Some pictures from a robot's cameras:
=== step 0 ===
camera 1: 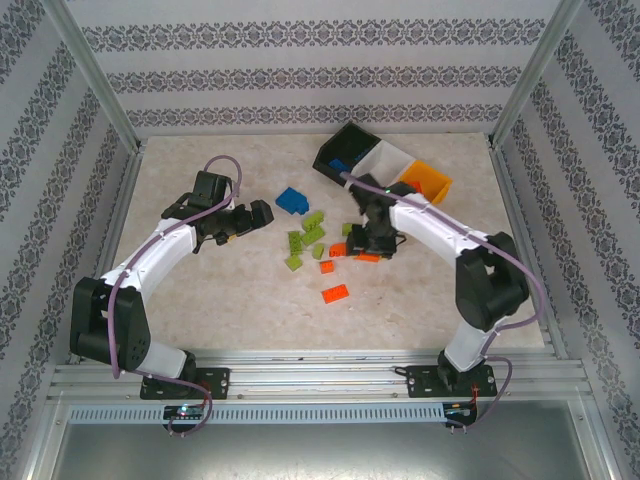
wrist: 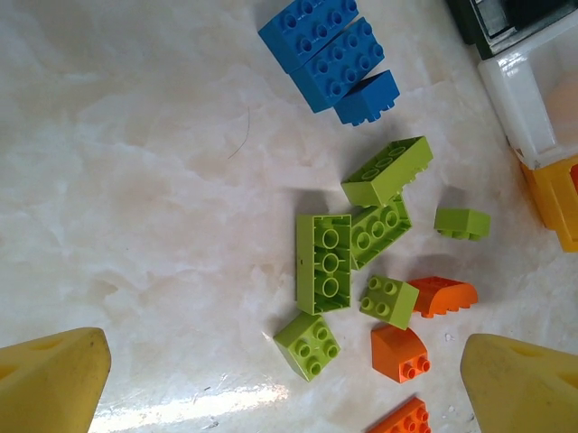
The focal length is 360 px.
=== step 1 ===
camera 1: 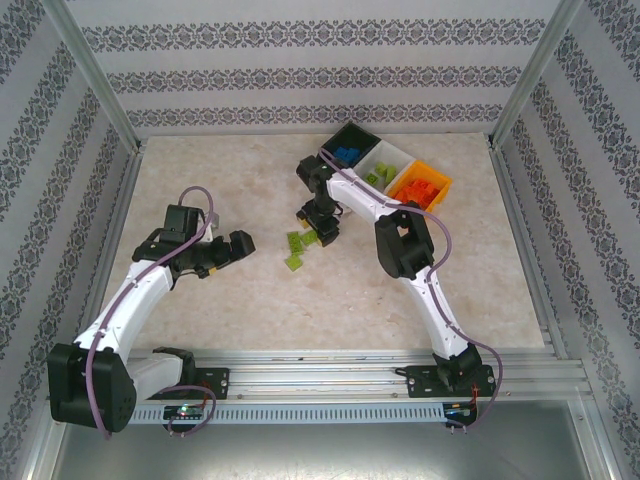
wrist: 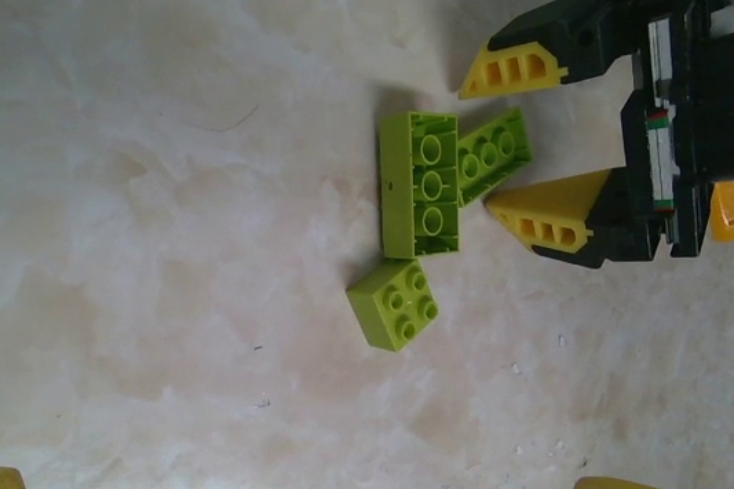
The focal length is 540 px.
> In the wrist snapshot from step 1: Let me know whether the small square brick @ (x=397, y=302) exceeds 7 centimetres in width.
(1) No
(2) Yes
1
